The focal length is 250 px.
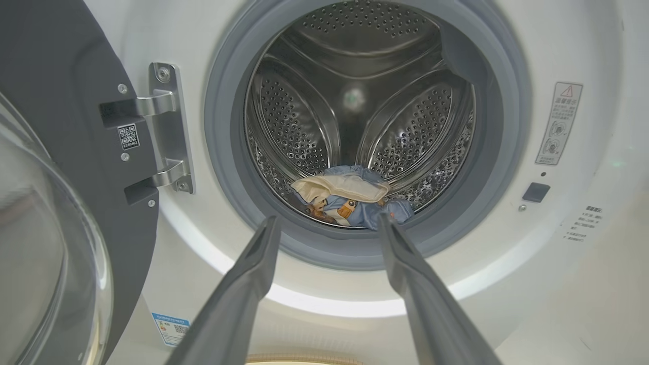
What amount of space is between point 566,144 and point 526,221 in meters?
0.083

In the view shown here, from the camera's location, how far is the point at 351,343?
348 mm

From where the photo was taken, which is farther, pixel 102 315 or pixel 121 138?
pixel 121 138

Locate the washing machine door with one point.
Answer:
(46, 102)

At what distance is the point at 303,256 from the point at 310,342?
0.136 m

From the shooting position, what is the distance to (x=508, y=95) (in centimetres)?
19.5

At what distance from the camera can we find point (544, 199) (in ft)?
0.757

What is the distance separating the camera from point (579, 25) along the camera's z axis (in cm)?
16.4

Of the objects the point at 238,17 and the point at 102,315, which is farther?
the point at 238,17

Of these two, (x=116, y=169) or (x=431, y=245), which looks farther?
(x=431, y=245)

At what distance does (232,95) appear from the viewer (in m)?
0.208

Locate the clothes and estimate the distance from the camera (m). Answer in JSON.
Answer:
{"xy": [345, 194], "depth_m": 0.323}

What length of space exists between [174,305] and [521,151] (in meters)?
0.461

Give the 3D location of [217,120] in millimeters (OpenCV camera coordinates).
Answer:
(-97, -50, 223)

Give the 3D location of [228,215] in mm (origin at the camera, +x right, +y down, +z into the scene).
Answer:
(-107, 46, 277)

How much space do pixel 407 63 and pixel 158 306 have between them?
21.75 inches

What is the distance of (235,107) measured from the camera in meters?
0.223

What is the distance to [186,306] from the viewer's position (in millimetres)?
340

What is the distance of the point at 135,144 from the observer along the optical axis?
0.628 feet
